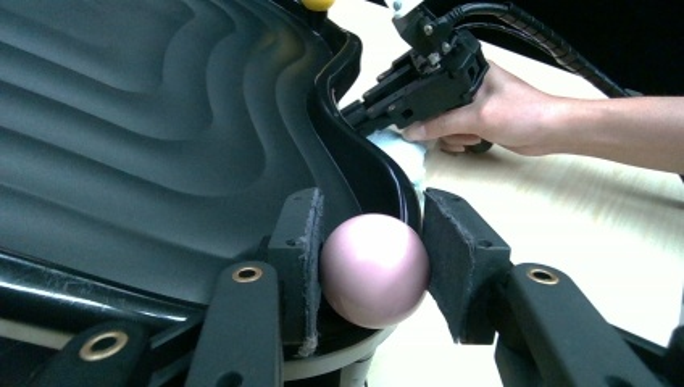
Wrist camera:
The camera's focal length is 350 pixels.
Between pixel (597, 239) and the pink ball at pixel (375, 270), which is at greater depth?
Pixel (597, 239)

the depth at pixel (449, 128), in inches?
Roughly 11.2 inches

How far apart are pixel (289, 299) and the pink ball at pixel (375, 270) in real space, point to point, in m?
Roughly 0.023 meters

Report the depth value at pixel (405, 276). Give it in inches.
Roughly 3.5 inches

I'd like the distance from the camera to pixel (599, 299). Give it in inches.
Roughly 9.8 inches

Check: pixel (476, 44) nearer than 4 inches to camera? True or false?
False

